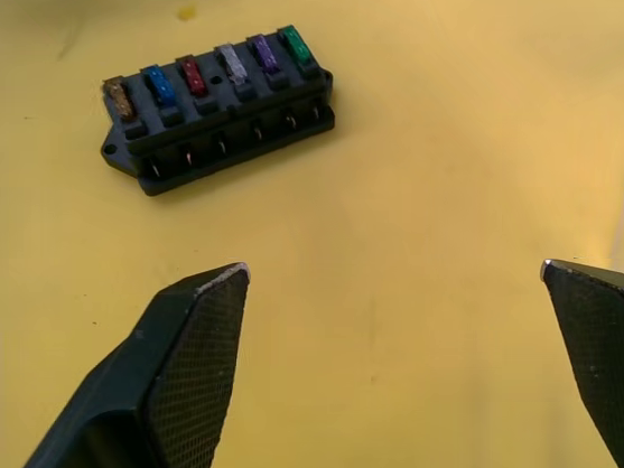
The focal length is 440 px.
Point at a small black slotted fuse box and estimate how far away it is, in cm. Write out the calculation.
Location: (195, 117)
Edge pixels: (198, 55), (232, 163)
Size in the image = sqrt((232 - 198)^2 + (163 - 55)^2) = 113 px
Real size ≈ 4.9 cm
Distance from the camera = focal length * real size / size in the image = 440 * 4.9 / 113 = 19.1 cm
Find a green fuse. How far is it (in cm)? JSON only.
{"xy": [299, 50], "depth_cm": 19.1}
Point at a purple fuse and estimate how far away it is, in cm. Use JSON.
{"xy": [264, 55], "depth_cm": 18.7}
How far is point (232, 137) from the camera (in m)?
0.190
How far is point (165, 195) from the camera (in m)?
0.192
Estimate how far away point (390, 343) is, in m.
0.161
